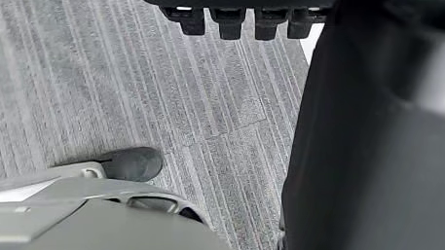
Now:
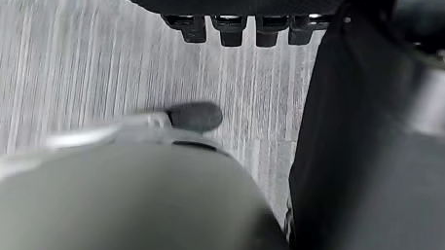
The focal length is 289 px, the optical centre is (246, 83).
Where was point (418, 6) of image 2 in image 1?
moved
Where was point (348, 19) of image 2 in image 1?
on the gripper
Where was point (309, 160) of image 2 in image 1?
on the gripper
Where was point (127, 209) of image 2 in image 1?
out of view
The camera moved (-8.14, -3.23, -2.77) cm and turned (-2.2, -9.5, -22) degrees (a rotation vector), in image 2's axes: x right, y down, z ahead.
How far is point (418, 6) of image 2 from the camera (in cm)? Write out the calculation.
In image 1: it moved, so can't triangulate
Depth ≈ 4.8 cm
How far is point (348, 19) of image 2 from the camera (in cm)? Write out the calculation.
In image 1: it moves with the camera, so can't triangulate
Depth ≈ 5.6 cm
